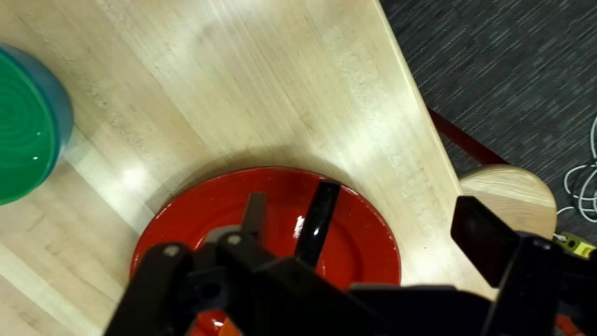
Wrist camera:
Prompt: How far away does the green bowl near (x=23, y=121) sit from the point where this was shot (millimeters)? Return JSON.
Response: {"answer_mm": 260}

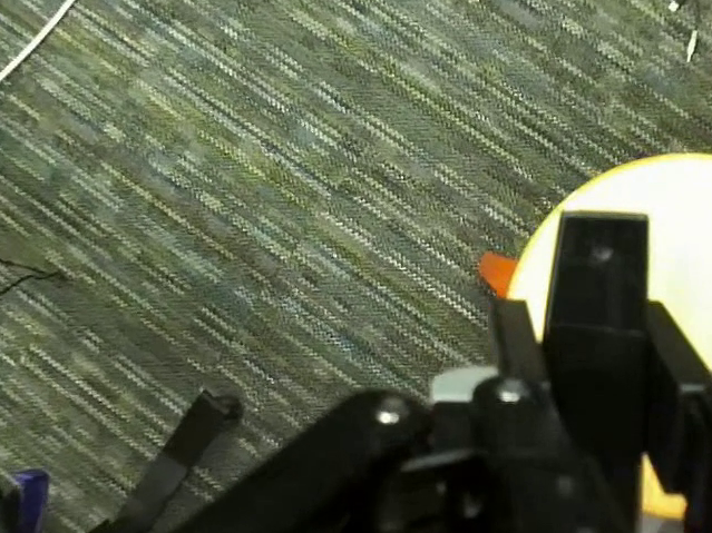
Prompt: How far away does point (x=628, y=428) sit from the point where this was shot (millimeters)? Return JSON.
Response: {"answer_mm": 146}

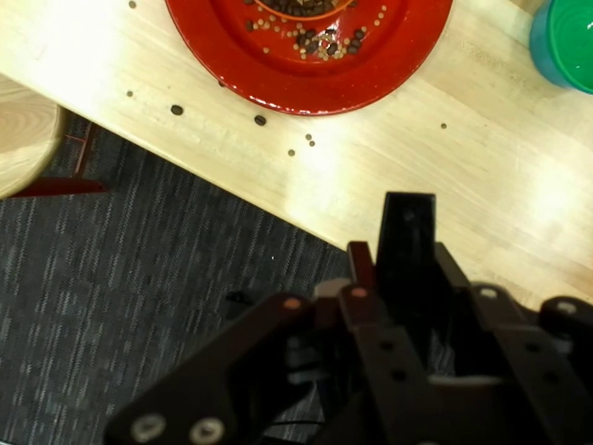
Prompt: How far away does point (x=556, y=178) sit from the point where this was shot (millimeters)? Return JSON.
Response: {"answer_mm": 459}

